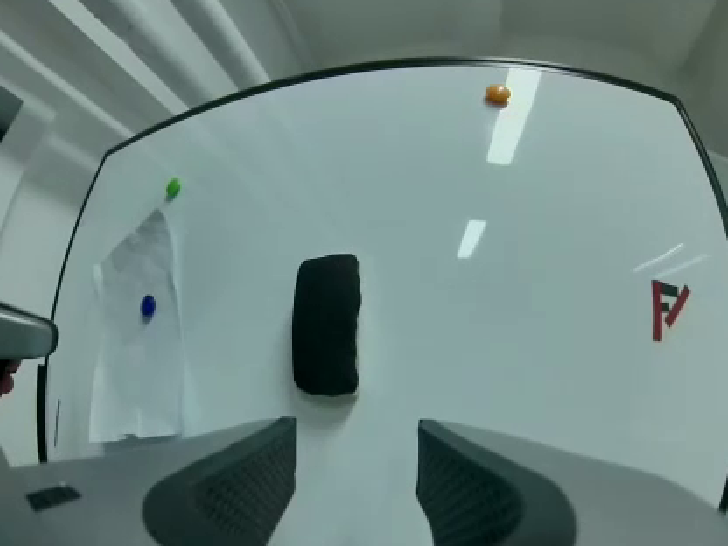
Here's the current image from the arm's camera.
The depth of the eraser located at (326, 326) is 20 cm.
